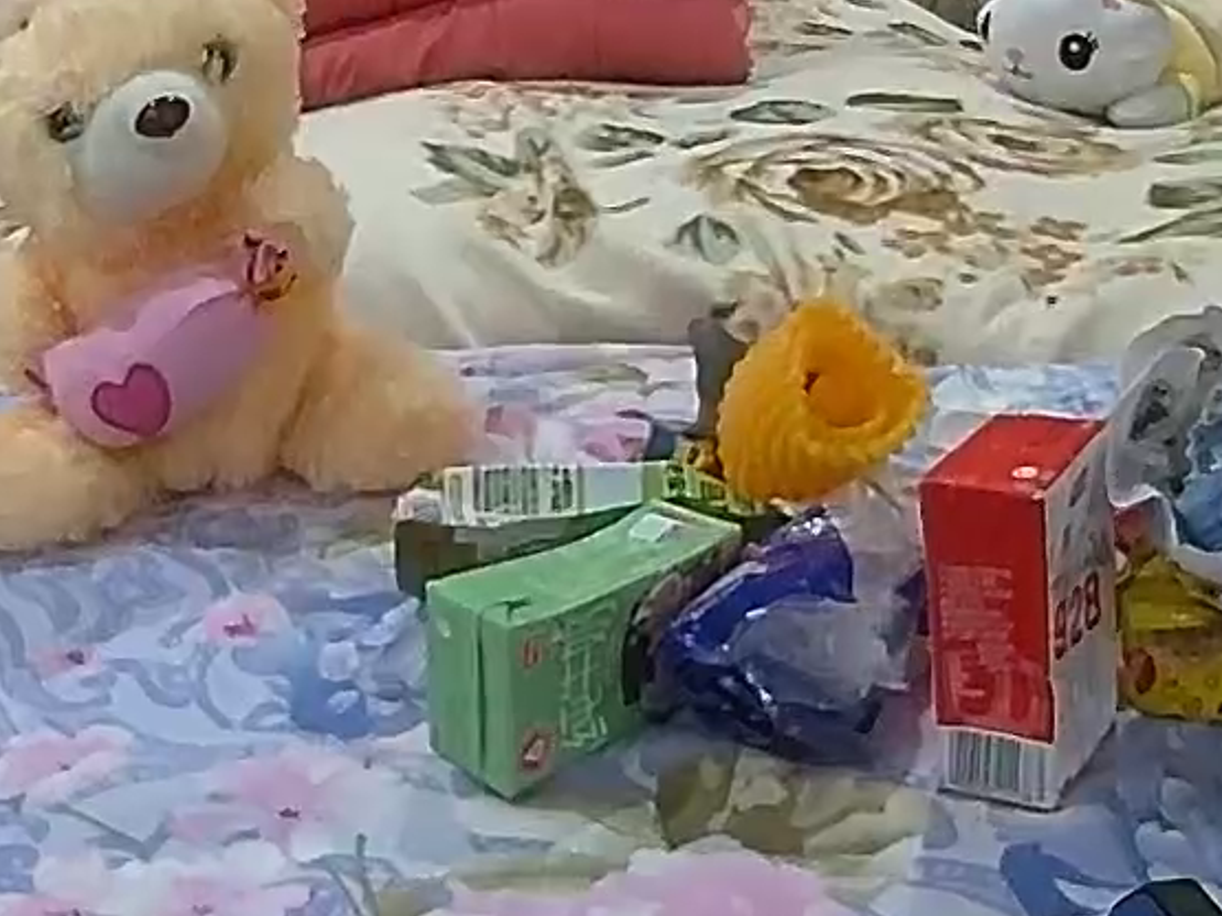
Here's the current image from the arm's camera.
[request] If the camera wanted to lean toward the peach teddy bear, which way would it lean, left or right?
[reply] left
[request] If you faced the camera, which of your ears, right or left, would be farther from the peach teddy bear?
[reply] left
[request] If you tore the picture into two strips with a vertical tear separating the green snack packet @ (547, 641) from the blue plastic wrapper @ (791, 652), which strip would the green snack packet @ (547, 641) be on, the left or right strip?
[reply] left
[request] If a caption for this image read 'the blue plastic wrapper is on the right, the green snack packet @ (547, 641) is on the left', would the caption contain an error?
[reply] no
